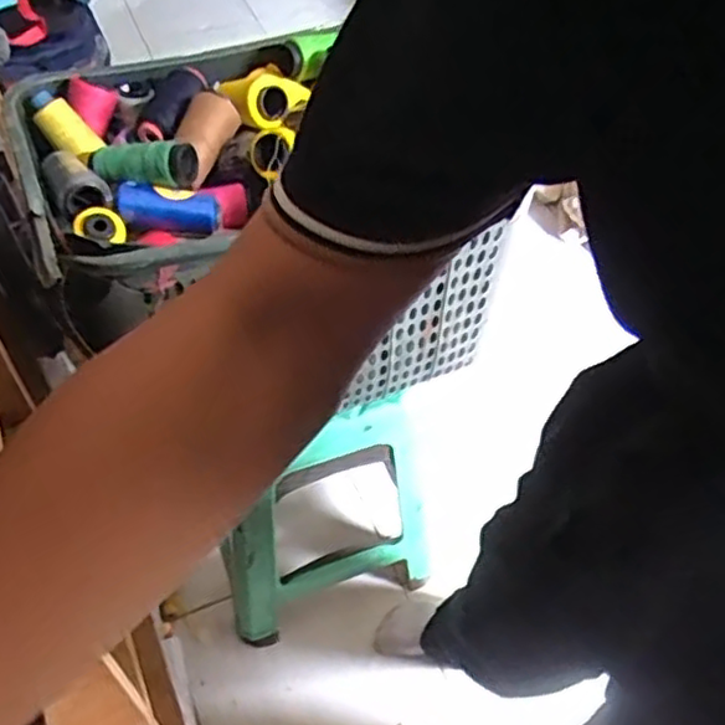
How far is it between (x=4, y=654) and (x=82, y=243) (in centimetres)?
52.4

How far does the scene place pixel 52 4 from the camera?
156.2cm

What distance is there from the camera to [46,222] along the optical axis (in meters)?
0.715

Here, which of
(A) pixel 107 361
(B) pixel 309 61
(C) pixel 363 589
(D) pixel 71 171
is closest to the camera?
(A) pixel 107 361

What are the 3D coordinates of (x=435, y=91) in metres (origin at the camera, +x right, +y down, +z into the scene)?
(0.029, -0.107, 0.305)

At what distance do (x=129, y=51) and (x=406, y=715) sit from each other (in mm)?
2265

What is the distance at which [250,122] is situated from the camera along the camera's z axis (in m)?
0.921

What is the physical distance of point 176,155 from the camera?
818 millimetres

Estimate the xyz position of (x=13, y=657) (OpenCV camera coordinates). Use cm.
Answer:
(-10.7, 9.0, 23.6)

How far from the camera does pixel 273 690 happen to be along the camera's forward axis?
1239 millimetres

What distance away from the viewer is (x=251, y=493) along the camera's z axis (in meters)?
0.283

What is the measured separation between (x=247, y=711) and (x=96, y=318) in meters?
0.759

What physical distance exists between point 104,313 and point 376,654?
2.613ft

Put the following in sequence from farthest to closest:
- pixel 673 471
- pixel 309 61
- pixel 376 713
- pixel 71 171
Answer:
pixel 376 713 → pixel 309 61 → pixel 71 171 → pixel 673 471

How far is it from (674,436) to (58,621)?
31.7 cm

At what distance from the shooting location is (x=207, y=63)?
966mm

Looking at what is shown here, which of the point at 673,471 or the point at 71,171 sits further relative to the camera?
the point at 71,171

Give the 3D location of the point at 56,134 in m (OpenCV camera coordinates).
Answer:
(-0.341, -0.254, 0.861)

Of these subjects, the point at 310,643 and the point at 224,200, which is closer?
the point at 224,200

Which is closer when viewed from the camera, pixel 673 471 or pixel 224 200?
pixel 673 471

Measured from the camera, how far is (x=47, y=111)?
0.854 m

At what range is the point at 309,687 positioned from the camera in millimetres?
1247

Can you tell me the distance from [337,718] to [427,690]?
151mm
